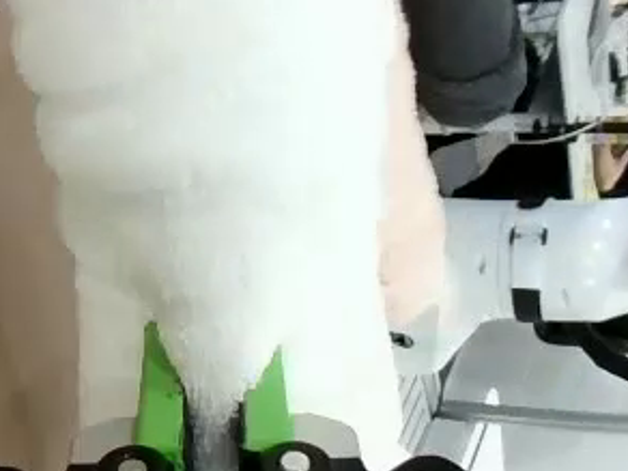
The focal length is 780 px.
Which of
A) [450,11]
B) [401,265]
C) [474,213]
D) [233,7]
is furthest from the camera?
[474,213]

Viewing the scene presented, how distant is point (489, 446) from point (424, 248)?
84.6 cm

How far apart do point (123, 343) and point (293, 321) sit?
30 millimetres

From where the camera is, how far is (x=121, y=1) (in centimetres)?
10.8

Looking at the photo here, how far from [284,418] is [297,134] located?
4.4 cm

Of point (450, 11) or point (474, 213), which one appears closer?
point (450, 11)

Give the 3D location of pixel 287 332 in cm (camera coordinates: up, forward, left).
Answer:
(-1.6, 13.0, 0.4)

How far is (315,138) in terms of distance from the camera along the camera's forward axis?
0.124m

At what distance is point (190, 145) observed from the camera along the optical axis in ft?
0.381

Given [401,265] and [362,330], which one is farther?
[401,265]

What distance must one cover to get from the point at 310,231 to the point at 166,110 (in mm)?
32

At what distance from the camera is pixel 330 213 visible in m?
0.132

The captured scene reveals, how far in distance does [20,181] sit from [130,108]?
4.64 inches

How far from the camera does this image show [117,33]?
11.0cm

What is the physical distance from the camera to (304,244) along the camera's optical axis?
130 mm

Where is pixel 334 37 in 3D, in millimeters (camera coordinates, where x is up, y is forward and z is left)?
(31, 120, -4)

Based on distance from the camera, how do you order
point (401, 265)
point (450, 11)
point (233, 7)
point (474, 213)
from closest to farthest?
point (233, 7), point (401, 265), point (450, 11), point (474, 213)

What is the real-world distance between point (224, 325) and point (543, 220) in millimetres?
589

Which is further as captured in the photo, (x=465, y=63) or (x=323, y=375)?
(x=465, y=63)

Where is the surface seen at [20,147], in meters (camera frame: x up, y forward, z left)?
(0.025, 0.216, 0.086)

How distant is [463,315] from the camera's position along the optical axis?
71.3 cm

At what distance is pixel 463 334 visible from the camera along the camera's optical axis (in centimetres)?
74.1

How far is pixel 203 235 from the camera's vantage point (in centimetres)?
12.1
